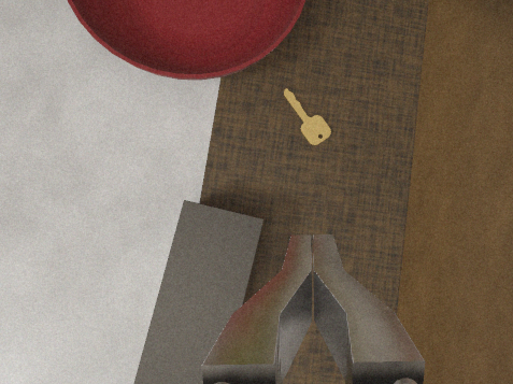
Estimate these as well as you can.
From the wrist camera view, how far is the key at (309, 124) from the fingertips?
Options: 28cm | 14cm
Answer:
28cm
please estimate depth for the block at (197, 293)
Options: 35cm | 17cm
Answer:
35cm
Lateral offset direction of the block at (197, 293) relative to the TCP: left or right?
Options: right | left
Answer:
left
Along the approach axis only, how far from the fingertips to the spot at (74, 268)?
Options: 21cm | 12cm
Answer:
21cm
